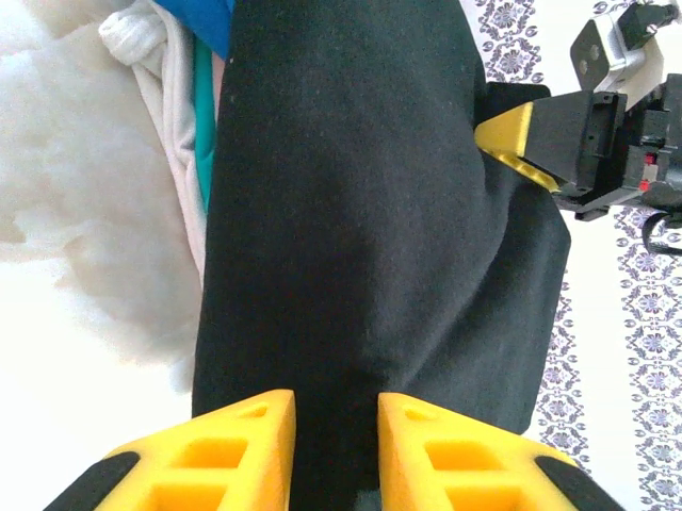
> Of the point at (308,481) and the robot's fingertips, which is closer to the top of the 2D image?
The robot's fingertips.
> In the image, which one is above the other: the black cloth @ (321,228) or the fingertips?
The black cloth @ (321,228).
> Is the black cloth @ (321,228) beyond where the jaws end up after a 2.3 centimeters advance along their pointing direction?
Yep.
